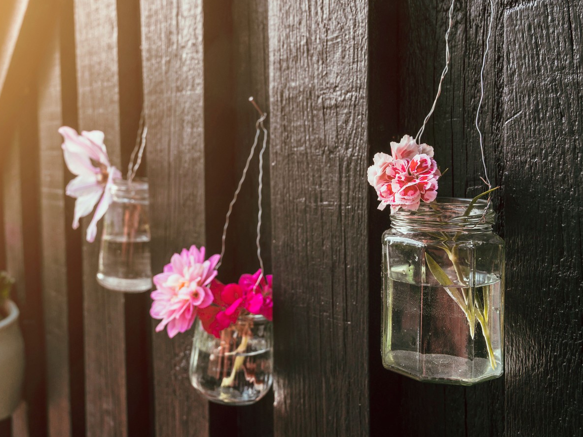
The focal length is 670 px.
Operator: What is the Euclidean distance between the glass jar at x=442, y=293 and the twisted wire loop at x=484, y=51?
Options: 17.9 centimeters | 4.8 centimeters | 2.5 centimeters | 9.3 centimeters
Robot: 17.9 centimeters
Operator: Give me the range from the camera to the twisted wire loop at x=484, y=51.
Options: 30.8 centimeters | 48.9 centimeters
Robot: 48.9 centimeters
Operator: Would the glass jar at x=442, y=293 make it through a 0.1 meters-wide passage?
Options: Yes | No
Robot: Yes
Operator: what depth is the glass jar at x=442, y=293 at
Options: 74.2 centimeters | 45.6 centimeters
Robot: 45.6 centimeters
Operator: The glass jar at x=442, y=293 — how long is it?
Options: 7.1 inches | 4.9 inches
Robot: 4.9 inches
